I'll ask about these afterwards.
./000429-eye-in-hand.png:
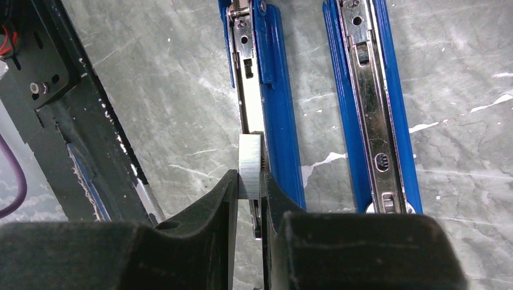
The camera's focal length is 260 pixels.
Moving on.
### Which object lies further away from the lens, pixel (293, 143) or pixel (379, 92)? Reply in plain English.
pixel (293, 143)

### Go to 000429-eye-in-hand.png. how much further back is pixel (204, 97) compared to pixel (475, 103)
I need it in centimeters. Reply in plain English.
The gap is 5.5 cm.

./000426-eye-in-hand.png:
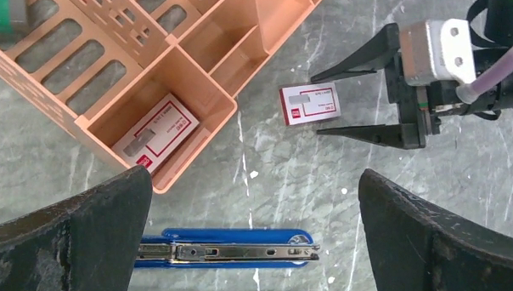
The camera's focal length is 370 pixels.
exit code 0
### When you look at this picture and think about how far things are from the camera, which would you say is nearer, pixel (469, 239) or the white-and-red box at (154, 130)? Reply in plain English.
Looks like pixel (469, 239).

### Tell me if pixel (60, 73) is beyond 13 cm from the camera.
yes

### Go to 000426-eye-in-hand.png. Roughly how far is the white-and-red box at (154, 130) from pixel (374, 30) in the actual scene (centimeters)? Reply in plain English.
It's about 30.6 cm.

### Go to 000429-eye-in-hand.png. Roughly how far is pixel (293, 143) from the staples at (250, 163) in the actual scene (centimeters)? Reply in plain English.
Roughly 3.7 cm in a straight line.

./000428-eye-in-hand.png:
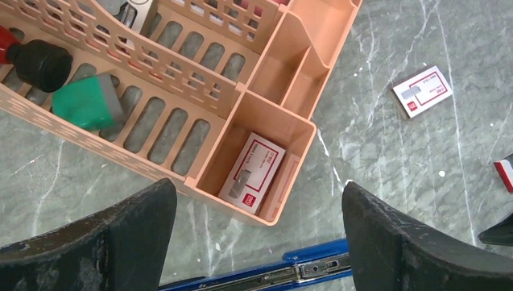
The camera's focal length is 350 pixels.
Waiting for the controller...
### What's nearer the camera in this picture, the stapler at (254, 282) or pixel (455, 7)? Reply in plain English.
Closer: the stapler at (254, 282)

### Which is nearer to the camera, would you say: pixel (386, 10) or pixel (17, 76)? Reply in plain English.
Pixel (17, 76) is closer.

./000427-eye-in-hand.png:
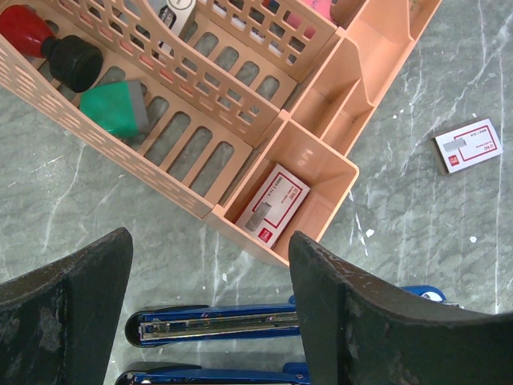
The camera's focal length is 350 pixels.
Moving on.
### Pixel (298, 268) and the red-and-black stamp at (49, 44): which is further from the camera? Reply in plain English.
It's the red-and-black stamp at (49, 44).

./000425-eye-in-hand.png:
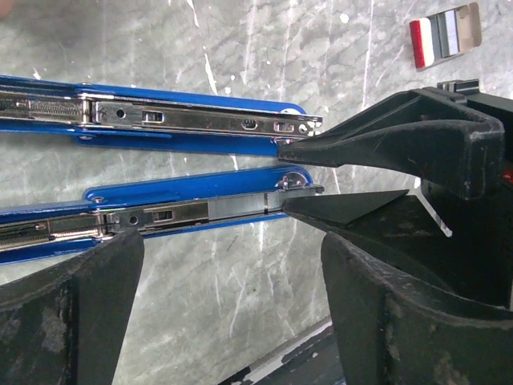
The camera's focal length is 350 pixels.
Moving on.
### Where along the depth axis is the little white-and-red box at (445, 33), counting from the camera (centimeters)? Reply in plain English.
30.1 cm.

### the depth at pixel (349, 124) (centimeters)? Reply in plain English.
It's roughly 19.2 cm from the lens.

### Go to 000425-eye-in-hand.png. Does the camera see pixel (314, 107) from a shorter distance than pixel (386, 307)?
no

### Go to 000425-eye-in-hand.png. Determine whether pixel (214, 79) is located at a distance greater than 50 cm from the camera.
no

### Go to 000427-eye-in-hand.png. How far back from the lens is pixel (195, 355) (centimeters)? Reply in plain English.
It's about 28.7 cm away.

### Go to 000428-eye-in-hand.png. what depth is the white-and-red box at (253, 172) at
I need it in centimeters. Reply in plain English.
The camera is 32.1 cm from the white-and-red box at (253, 172).

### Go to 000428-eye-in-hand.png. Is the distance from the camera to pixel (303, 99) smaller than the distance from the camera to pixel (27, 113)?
no

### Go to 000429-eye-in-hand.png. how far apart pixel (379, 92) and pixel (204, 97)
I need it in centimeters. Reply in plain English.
That's roughly 11.9 cm.

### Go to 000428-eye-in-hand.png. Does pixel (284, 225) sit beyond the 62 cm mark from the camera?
no

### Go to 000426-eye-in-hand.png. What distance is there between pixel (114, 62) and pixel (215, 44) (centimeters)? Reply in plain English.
Best guess: 9.3 cm.

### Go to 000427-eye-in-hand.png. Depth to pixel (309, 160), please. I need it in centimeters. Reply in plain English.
Roughly 27.6 cm from the viewpoint.

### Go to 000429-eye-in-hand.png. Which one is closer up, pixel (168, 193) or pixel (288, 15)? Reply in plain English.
I'd say pixel (288, 15).

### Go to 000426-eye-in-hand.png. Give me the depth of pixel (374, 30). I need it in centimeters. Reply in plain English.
Approximately 45.5 cm.

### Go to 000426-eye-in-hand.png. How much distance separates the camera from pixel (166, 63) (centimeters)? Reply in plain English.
Approximately 28.2 cm.

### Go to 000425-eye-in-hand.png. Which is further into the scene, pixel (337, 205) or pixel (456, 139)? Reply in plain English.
pixel (337, 205)

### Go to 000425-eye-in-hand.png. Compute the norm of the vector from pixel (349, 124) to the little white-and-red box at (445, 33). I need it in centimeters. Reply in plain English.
roughly 18.5 cm

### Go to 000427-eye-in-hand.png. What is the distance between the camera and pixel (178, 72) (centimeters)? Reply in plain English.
I'd say 29.7 cm.

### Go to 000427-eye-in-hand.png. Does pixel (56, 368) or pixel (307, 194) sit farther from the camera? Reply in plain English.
Pixel (307, 194).

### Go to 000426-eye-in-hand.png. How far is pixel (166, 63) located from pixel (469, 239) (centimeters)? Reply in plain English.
25.0 cm

